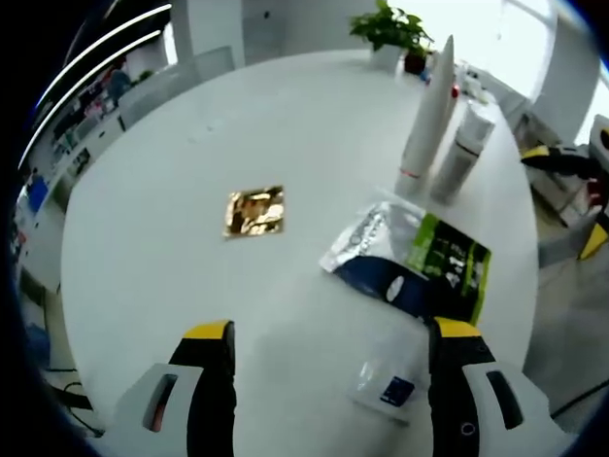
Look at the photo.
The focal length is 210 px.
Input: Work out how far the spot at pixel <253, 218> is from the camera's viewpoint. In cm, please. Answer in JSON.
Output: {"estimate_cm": 21.0}
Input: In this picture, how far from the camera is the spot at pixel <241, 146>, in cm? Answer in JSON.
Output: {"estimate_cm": 29.1}
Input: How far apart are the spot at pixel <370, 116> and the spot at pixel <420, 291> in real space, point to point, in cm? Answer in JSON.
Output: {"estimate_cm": 32.6}
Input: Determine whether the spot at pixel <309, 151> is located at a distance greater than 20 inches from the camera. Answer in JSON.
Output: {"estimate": false}
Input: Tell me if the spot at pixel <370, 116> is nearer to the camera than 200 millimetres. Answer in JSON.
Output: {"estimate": false}
